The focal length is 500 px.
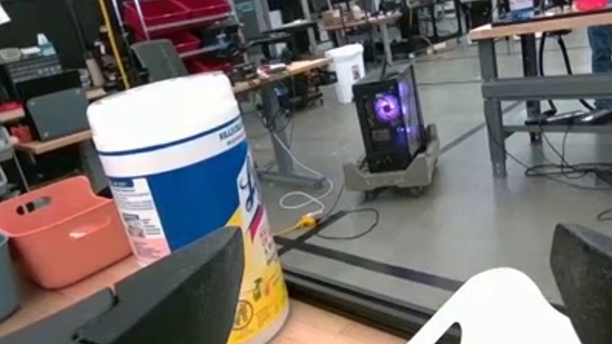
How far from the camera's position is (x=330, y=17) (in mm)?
4071

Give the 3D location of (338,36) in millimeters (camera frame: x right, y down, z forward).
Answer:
(280, -1144, 4167)

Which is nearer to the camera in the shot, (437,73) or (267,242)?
(267,242)

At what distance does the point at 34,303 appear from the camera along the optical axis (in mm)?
582

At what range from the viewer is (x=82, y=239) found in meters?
0.59

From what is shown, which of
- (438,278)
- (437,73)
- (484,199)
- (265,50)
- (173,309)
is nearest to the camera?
(173,309)

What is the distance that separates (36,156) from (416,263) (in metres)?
1.50

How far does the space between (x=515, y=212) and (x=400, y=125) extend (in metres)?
0.66

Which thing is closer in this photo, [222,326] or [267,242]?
[222,326]

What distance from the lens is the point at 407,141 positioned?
2.36m

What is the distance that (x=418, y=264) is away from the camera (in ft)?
6.04

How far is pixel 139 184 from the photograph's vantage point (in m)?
0.34

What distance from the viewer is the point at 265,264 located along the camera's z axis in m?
0.41

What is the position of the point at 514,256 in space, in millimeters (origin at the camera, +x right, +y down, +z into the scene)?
(750, 305, 1744)

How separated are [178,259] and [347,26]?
4164mm

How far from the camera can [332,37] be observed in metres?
4.18

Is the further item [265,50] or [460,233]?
[265,50]

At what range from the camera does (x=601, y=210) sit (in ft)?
6.37

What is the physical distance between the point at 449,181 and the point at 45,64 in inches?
101.40

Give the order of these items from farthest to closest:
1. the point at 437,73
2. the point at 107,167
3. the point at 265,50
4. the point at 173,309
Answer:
the point at 437,73, the point at 265,50, the point at 107,167, the point at 173,309

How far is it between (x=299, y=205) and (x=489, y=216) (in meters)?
0.96

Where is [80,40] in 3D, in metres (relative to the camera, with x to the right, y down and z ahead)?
(-1.465, -0.861, 3.359)
